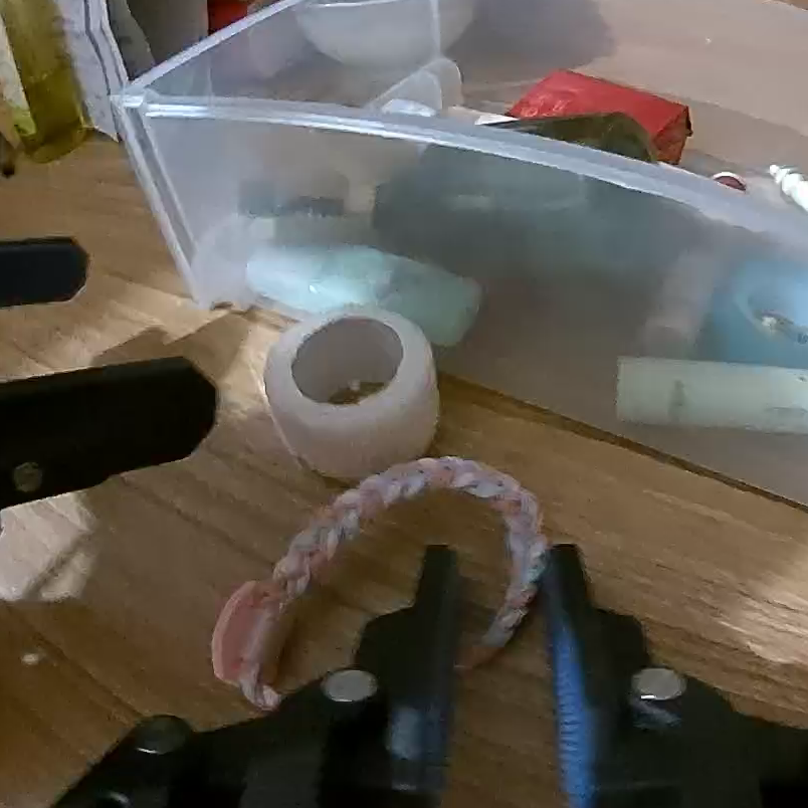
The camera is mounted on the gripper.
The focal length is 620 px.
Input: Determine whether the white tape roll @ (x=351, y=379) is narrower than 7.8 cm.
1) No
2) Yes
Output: 2) Yes
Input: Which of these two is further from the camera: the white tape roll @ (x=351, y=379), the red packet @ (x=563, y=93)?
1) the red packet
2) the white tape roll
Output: 1) the red packet
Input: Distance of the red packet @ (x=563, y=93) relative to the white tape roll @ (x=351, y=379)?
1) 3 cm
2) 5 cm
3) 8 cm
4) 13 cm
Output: 4) 13 cm
